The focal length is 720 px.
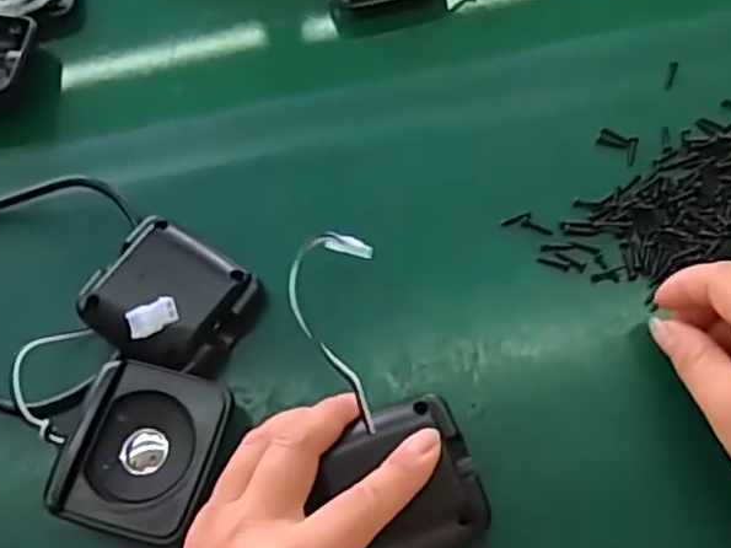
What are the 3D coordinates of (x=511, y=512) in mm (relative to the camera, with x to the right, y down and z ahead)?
(65, 105, 314)

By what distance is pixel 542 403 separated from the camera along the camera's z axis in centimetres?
33.2

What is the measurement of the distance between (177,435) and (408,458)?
0.352 feet

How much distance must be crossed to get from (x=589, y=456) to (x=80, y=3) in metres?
0.41

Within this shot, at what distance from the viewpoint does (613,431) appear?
32.0cm

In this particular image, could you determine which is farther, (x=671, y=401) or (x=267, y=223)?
(x=267, y=223)

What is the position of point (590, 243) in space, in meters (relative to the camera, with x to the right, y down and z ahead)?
(0.115, -0.015, 0.366)

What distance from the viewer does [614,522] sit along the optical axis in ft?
1.00

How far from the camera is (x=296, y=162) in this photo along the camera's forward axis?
0.42 metres

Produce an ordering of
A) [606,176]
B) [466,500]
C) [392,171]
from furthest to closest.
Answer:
[392,171] > [606,176] > [466,500]

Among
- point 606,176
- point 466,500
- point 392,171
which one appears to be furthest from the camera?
point 392,171

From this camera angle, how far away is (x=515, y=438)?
32.6 centimetres

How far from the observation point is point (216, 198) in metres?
0.40

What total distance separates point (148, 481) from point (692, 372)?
238mm

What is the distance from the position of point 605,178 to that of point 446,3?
0.554 feet

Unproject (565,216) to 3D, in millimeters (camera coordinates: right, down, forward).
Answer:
(105, -29, 374)

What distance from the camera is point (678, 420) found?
31.3cm

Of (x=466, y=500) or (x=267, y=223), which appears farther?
(x=267, y=223)

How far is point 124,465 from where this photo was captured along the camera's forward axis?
1.044ft

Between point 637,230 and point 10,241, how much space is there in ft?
1.14

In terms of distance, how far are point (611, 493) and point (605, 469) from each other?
10 millimetres

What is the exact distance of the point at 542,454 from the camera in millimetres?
321
